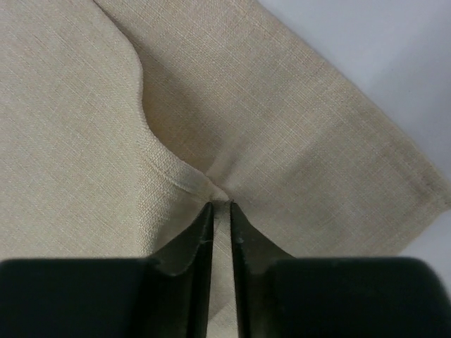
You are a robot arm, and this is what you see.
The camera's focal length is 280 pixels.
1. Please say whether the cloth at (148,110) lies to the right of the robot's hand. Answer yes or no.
No
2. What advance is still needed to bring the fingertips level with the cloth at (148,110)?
38 millimetres
